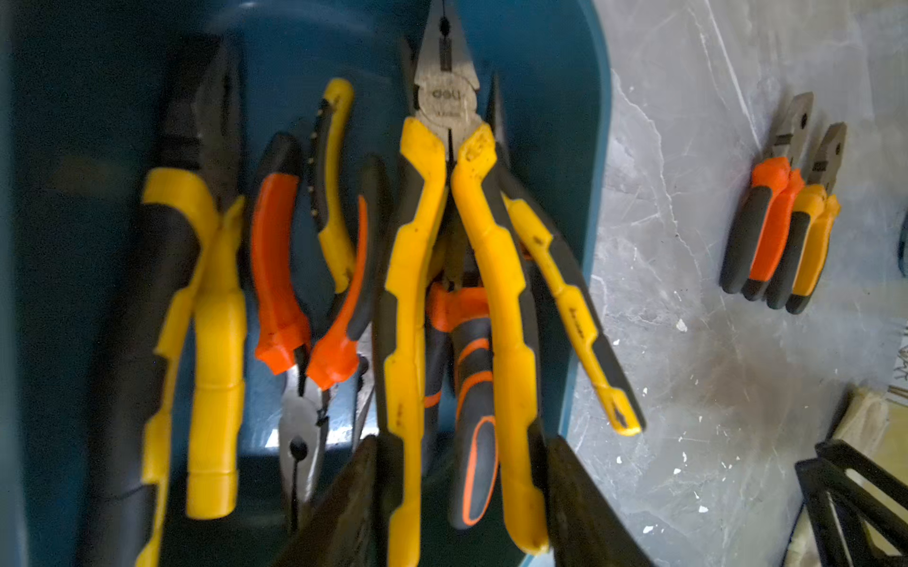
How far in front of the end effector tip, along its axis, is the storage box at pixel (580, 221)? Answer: Estimated 52 millimeters.
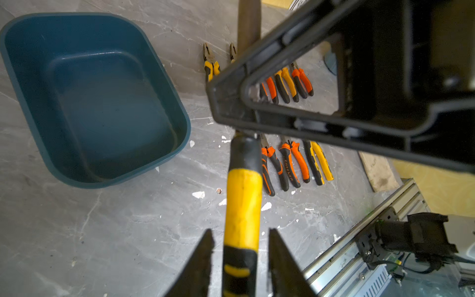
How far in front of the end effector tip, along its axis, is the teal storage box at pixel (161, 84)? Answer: Estimated 238 millimeters.
